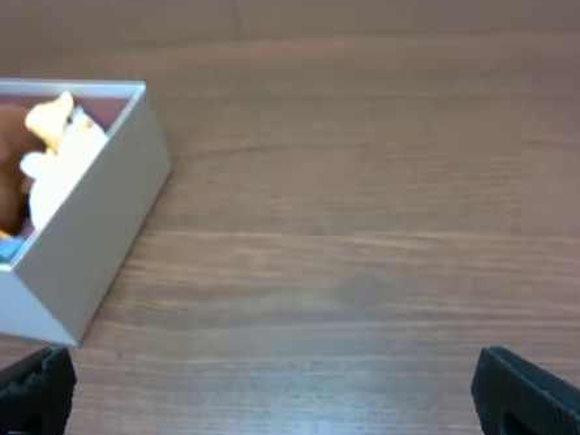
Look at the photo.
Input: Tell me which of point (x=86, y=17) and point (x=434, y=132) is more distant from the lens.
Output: point (x=86, y=17)
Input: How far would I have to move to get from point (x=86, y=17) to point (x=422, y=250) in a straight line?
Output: ~57.1 centimetres
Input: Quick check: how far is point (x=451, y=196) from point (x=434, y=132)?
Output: ~9.5 centimetres
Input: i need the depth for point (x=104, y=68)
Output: ~57.0 centimetres
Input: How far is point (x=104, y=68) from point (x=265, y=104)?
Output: ~25.4 centimetres
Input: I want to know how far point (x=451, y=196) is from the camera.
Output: ~37.2 centimetres
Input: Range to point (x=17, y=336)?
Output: ~29.0 centimetres
